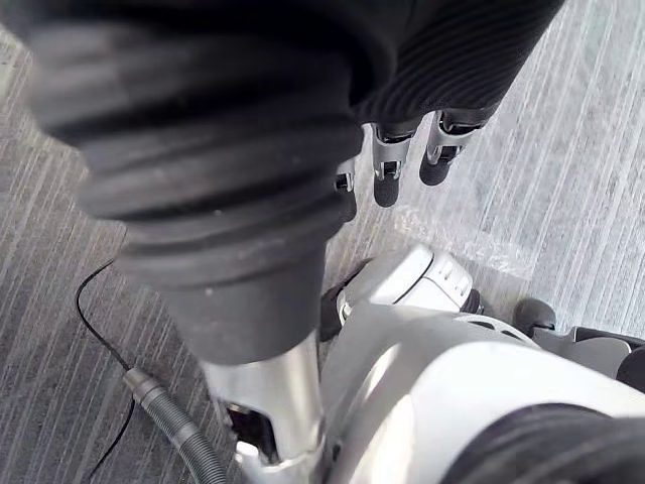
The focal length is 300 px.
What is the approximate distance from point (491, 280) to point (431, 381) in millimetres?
614

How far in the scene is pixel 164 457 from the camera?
0.607 metres

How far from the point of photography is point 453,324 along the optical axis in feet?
0.421

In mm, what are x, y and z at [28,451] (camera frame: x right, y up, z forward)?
(-580, -396, 595)

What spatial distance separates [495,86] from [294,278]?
0.279 feet

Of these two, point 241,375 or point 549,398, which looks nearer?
point 241,375

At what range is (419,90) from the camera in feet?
0.301

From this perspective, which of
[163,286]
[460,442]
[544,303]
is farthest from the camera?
[544,303]

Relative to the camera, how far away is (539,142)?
2.033ft

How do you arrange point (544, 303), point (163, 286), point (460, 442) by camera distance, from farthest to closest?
1. point (544, 303)
2. point (460, 442)
3. point (163, 286)

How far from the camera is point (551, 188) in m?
0.623

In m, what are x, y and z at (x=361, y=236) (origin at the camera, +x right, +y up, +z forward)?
(0.092, 0.038, 0.603)

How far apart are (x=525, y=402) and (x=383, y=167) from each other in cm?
13.0

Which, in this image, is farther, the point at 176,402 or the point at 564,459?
the point at 176,402

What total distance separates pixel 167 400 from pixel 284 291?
60.3 cm

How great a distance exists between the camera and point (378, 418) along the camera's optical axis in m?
0.095

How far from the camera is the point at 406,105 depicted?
0.314 ft

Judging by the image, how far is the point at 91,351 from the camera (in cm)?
59.3

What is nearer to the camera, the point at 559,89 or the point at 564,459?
the point at 564,459

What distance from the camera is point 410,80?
0.086 m

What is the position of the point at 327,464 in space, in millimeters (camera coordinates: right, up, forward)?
(4, -63, 91)

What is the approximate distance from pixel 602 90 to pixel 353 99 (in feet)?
2.887

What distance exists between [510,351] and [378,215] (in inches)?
20.32
